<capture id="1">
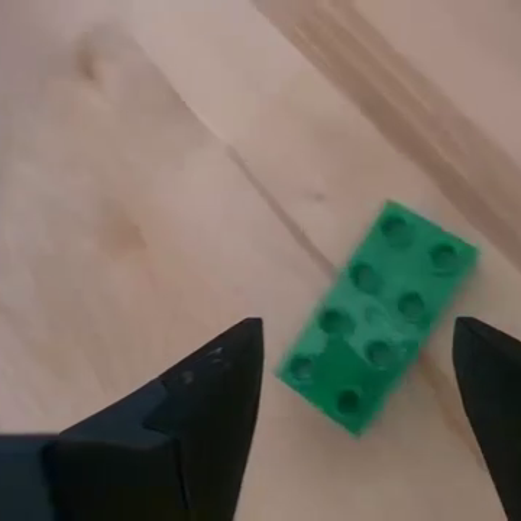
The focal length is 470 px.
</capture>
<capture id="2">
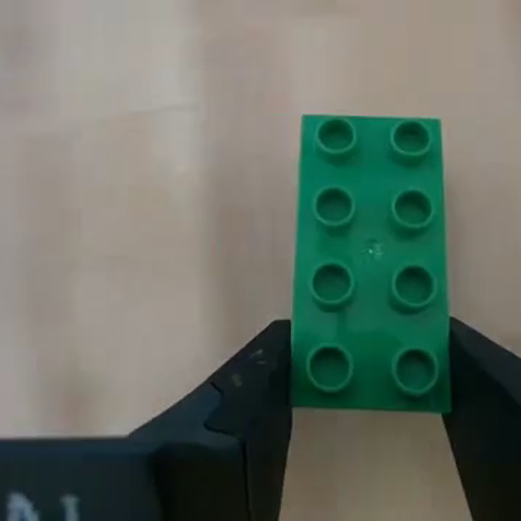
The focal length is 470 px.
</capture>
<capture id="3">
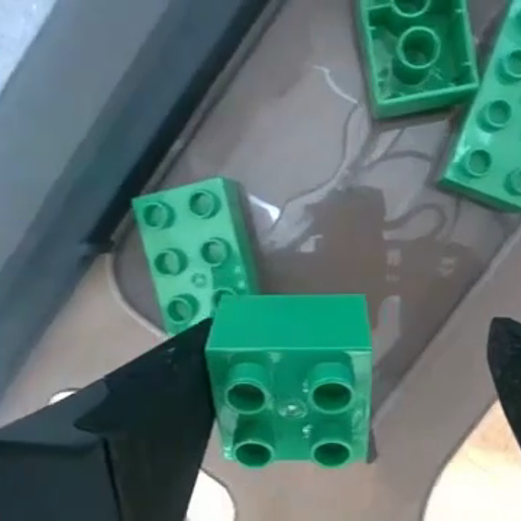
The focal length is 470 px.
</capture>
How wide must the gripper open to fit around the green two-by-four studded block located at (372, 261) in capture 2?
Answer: roughly 1.2 inches
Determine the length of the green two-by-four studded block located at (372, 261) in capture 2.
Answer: I make the green two-by-four studded block located at (372, 261) in capture 2 about 2.3 inches.
